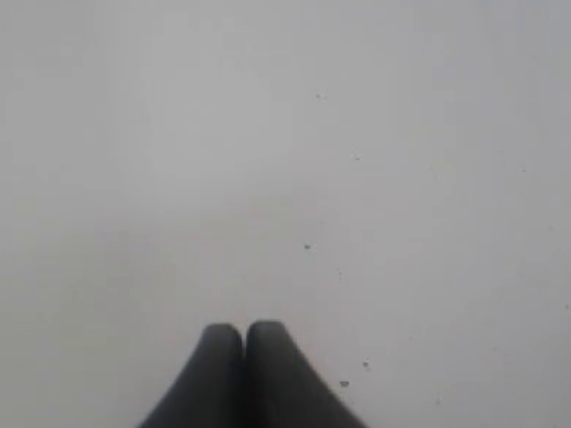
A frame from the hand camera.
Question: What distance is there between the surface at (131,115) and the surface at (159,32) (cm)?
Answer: 8.5 cm

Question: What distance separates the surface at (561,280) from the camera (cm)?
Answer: 60.4 cm

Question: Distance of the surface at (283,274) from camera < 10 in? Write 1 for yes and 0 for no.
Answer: 0

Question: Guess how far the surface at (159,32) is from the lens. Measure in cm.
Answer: 68.3 cm

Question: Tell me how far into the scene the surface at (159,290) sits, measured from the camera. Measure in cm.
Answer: 64.6 cm

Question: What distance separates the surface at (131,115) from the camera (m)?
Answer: 0.675 m

